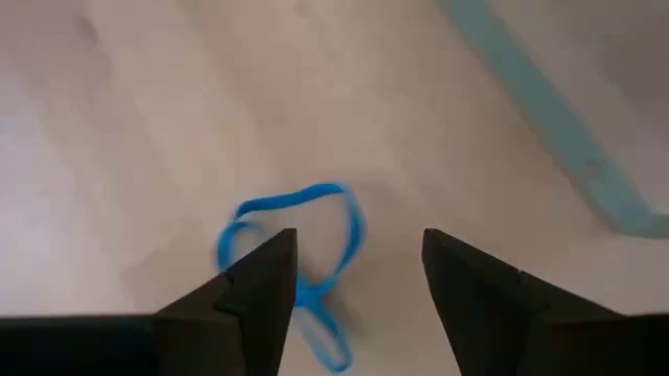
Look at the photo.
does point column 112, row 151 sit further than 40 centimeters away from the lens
no
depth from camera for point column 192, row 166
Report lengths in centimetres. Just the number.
15.9
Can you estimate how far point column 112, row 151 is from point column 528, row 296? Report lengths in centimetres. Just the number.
18.2
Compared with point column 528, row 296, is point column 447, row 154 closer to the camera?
no
